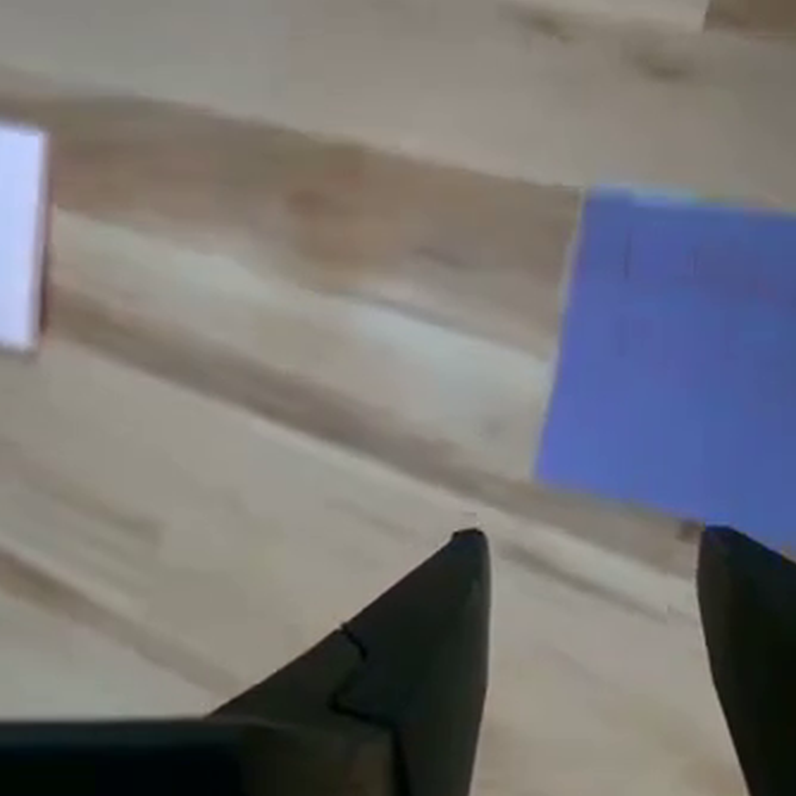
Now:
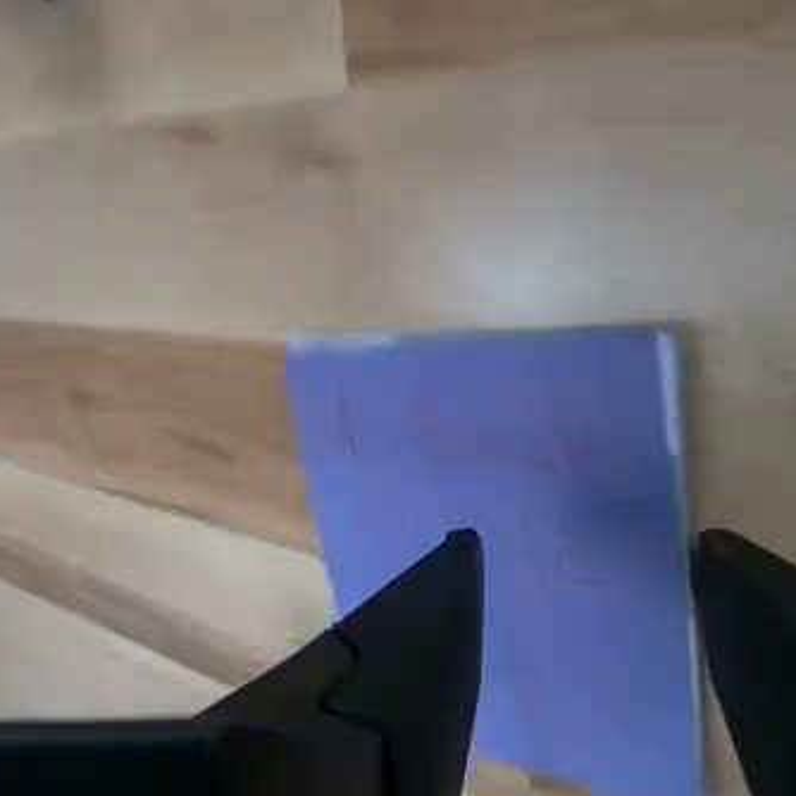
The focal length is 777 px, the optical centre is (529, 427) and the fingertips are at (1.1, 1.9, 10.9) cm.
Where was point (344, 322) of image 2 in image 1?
[646, 185]
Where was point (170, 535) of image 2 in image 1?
[370, 327]
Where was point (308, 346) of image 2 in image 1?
[606, 198]
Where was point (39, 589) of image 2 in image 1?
[154, 367]
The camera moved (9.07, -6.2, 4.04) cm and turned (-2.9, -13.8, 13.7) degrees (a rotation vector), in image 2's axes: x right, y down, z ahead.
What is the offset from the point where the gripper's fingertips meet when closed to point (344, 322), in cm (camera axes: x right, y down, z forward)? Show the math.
Same point in image 1: (646, 185)
Lens distortion: small
Corrected for the turn = (646, 185) rotated by (2.9, 13.8, -13.7) degrees = (778, 79)
Disparity in x = 778 − 344 = 434 px
Pixels from centre = 778 − 529 = 249 px
Depth = (focal length × move right − pixels from centre × move ahead) / disparity = (777 × 9.07 − 249 × 4.04) / 434 = (7047.39 − 1005.96) / 434 = 6041.43 / 434 = 13.9 cm
Right of the camera = (x − centre x) × depth / focal length = (344 − 529) × 13.9 / 777 = -3.3 cm
Down from the camera = (y − centre y) × depth / focal length = (322 − 427) × 13.9 / 777 = -1.9 cm
From the fingertips = (right, down, depth) − fingertips = (-3.3, -1.9, 13.9) − (1.1, 1.9, 10.9) = (-4.4, -3.8, 3.0) cm
Would closing now pinch that exact spot? no
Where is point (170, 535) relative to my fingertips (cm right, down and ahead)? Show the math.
Same point in image 1: (370, 327)
Lens distortion: small
Corrected for the turn = (370, 327) rotated by (2.9, 13.8, -13.7) degrees = (534, 308)
Disparity in x = 534 − 170 = 364 px
Pixels from centre = 534 − 529 = 5 px
Depth = (focal length × move right − pixels from centre × move ahead) / disparity = (777 × 9.07 − 5 × 4.04) / 364 = (7047.39 − 20.2) / 364 = 7027.19 / 364 = 19.3 cm
Right of the camera = (x − centre x) × depth / focal length = (170 − 529) × 19.3 / 777 = -8.9 cm
Down from the camera = (y − centre y) × depth / focal length = (535 − 427) × 19.3 / 777 = 2.7 cm
From the fingertips = (right, down, depth) − fingertips = (-8.9, 2.7, 19.3) − (1.1, 1.9, 10.9) = (-10.0, 0.8, 8.4) cm
Would closing now pinch that exact spot? no
